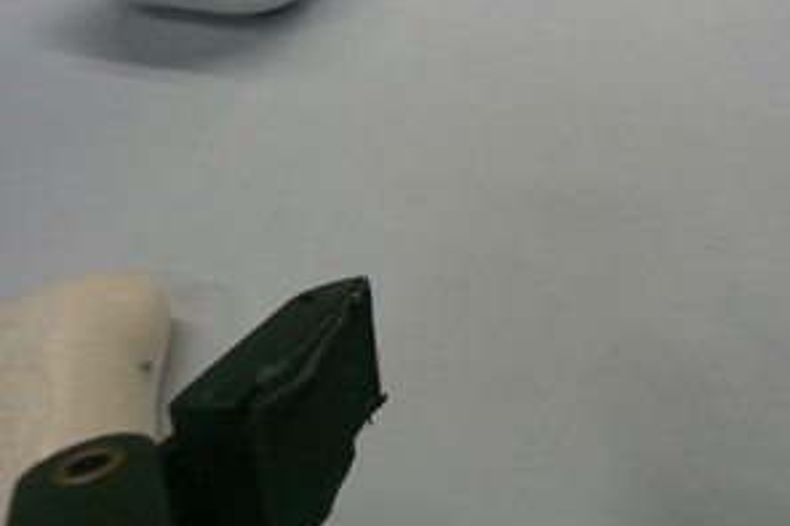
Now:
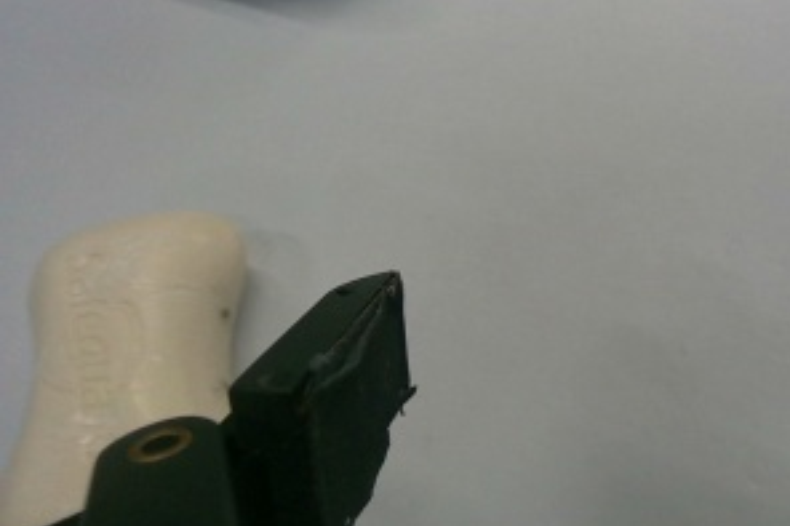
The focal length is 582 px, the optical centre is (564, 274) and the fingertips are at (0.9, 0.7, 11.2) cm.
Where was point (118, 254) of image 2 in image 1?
[29, 320]
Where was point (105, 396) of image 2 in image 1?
[9, 462]
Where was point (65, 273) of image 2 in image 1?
out of view
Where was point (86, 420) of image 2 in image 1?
out of view
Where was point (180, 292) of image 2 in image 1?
[94, 350]
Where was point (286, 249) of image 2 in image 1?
[217, 297]
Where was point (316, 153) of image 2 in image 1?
[246, 201]
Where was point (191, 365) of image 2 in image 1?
[106, 422]
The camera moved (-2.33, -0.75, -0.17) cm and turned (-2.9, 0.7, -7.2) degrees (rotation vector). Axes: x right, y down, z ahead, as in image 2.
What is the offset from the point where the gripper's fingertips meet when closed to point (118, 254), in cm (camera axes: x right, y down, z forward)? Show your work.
Match in image 1: (29, 320)
Lens distortion: small
Corrected for the turn = (29, 320) rotated by (2.9, -0.7, 7.2) degrees = (16, 222)
Parallax in x = 16 - 118 = -102 px
Pixels from centre = 16 - 564 = -548 px
Depth = (focal length · move right - pixels from centre · move ahead) / parallax = (582 · (-2.33) - (-548) · (-0.17)) / (-102) = (-1356.06 - 93.16) / (-102) = -1449.22 / (-102) = 14.2 cm
Right of the camera = (x - centre x) · depth / focal length = (118 - 564) · 14.2 / 582 = -10.9 cm
Down from the camera = (y - centre y) · depth / focal length = (254 - 274) · 14.2 / 582 = -0.5 cm
Offset = (right, down, depth) - fingertips = (-10.9, -0.5, 14.2) - (0.9, 0.7, 11.2) = (-11.8, -1.2, 3.0) cm
Would the fingertips close on that exact spot? no
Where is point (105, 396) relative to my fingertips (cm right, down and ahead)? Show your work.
Match in image 1: (9, 462)
Lens distortion: small
Corrected for the turn = (9, 462) rotated by (2.9, -0.7, 7.2) degrees = (-15, 361)
Parallax in x = -15 - 105 = -120 px
Pixels from centre = -15 - 564 = -579 px
Depth = (focal length · move right - pixels from centre · move ahead) / parallax = (582 · (-2.33) - (-579) · (-0.17)) / (-120) = (-1356.06 - 98.43) / (-120) = -1454.49 / (-120) = 12.1 cm
Right of the camera = (x - centre x) · depth / focal length = (105 - 564) · 12.1 / 582 = -9.5 cm
Down from the camera = (y - centre y) · depth / focal length = (396 - 274) · 12.1 / 582 = 2.5 cm
Offset = (right, down, depth) - fingertips = (-9.5, 2.5, 12.1) - (0.9, 0.7, 11.2) = (-10.4, 1.8, 0.9) cm
Would the fingertips close on that exact spot? no
